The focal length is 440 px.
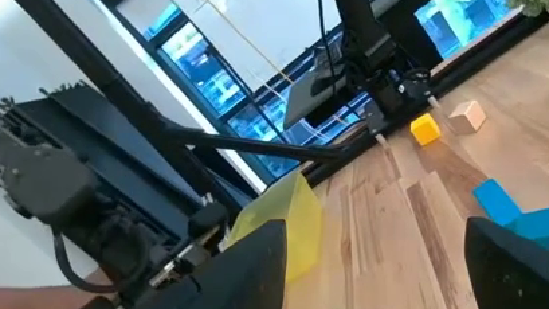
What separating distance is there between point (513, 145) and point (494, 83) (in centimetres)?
19.6

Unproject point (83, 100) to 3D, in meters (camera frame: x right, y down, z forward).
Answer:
(-1.329, -0.384, 3.323)

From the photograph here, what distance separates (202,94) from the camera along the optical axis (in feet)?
12.375

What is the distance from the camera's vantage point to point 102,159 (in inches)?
118.67

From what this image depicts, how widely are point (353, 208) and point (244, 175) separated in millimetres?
3372

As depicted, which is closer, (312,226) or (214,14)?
(312,226)

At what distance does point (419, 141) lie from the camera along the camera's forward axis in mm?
600

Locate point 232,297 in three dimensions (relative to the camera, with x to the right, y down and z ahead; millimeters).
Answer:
(-6, 23, 70)

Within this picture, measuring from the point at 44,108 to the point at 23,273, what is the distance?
1.151 meters

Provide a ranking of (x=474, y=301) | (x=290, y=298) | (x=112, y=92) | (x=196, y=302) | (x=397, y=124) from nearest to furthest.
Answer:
(x=196, y=302), (x=474, y=301), (x=290, y=298), (x=397, y=124), (x=112, y=92)

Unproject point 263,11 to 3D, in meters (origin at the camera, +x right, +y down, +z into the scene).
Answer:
(-0.068, -1.094, 3.405)

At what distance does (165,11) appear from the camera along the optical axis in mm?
3610

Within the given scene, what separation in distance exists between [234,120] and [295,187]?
3171 millimetres

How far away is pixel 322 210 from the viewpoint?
2.194 feet

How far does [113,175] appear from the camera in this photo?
299.0cm

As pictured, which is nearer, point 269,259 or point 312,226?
point 269,259

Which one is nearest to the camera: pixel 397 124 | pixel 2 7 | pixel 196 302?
pixel 196 302

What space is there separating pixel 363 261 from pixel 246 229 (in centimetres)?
25.7

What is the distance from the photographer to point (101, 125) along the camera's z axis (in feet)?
10.670

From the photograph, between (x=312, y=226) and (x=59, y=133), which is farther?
(x=59, y=133)

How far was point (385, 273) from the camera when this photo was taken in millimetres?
421

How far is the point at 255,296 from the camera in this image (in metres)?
0.080

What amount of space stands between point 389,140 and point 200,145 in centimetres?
32.9
